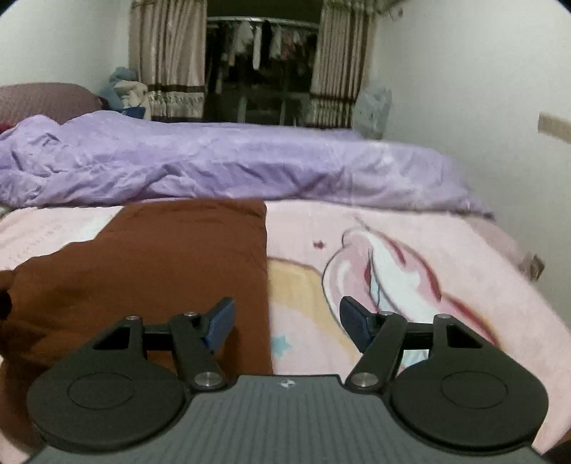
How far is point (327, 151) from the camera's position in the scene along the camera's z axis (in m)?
0.792

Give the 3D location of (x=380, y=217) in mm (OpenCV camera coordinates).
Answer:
(203, -58, 581)

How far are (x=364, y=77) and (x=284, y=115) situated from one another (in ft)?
4.372

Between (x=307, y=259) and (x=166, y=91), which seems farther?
(x=166, y=91)

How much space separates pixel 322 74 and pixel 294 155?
1995mm

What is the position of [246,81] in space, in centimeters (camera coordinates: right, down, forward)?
(-53.0, -195.3, 280.0)

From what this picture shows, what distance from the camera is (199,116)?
2.134 meters

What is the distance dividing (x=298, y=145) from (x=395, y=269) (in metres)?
0.534

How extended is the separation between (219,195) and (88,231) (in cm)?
30.6

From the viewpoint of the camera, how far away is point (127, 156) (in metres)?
0.694

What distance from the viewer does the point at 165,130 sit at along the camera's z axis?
4.411 ft

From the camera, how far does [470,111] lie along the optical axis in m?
1.220

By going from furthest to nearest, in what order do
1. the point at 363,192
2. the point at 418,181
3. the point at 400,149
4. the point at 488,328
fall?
the point at 400,149 > the point at 418,181 > the point at 363,192 > the point at 488,328

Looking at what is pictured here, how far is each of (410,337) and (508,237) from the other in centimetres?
77.4

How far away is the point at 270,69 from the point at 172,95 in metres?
1.320

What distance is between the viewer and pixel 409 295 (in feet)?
1.161

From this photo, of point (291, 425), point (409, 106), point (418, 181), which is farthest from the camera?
point (409, 106)

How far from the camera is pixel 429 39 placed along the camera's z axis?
140.1 cm

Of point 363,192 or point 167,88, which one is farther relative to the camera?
point 167,88

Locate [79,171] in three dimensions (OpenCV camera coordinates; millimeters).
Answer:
(-558, -190, 528)

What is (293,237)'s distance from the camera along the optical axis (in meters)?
0.467

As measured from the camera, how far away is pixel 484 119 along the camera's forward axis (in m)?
1.118

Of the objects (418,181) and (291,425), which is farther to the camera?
(418,181)
